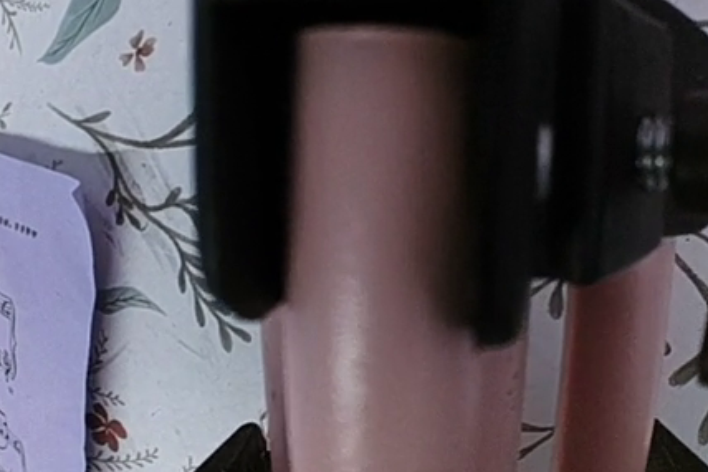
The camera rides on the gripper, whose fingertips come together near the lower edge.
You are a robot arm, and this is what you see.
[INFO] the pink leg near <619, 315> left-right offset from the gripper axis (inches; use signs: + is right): 0.8
